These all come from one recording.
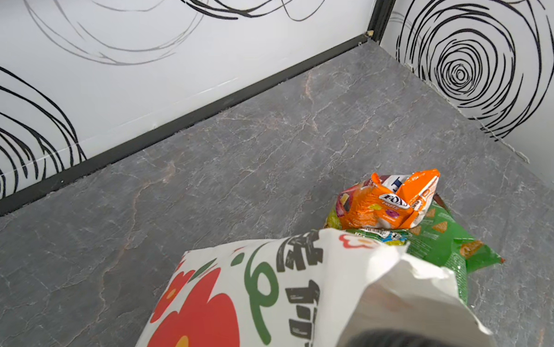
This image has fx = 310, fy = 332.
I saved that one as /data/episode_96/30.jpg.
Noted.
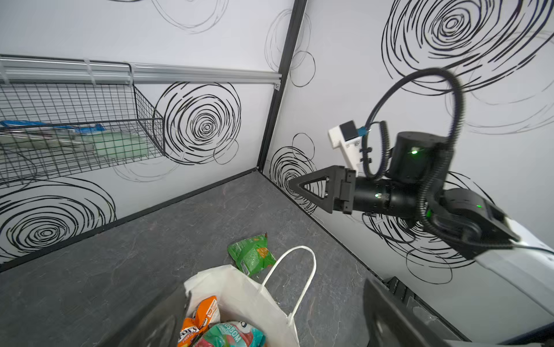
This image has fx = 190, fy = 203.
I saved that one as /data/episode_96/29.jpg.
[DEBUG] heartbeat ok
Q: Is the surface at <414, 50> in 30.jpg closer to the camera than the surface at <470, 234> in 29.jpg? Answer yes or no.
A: no
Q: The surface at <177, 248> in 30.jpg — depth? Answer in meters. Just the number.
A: 0.397
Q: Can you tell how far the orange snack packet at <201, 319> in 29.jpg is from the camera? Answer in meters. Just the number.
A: 0.383
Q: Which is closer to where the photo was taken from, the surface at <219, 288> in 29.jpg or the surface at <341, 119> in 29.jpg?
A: surface at <219, 288> in 29.jpg
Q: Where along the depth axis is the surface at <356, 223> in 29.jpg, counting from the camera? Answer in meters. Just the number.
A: 0.756
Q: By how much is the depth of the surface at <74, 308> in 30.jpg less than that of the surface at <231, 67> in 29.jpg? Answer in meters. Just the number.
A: 0.279
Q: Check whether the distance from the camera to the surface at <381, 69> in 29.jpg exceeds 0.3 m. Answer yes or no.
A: yes
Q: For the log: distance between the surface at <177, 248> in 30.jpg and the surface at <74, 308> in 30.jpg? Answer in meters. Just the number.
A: 0.116
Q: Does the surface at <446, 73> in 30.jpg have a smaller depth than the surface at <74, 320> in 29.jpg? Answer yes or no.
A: no
